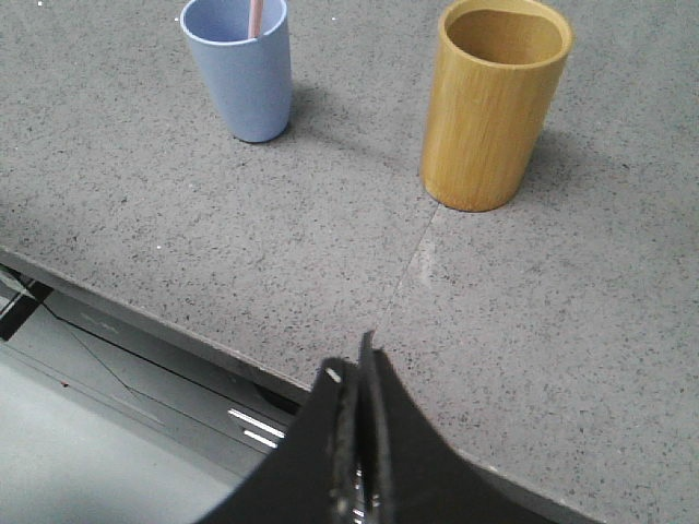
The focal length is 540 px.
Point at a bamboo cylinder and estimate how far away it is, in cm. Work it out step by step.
Pixel: (504, 49)
Edges: (430, 96), (546, 111)
Apparent size = √((546 − 430)² + (111 − 96)²) = 117 px
True size ≈ 7.5 cm
Depth = focal length × true size ÷ apparent size = 540 × 7.5 ÷ 117 = 34.6 cm
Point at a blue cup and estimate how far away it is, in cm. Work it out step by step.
Pixel: (246, 71)
Edges: (201, 72), (290, 67)
Apparent size = √((290 − 201)² + (72 − 67)²) = 89 px
True size ≈ 6.7 cm
Depth = focal length × true size ÷ apparent size = 540 × 6.7 ÷ 89 = 40.7 cm
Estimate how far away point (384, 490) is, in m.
0.068
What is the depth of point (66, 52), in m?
0.557
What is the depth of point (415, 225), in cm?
41.4
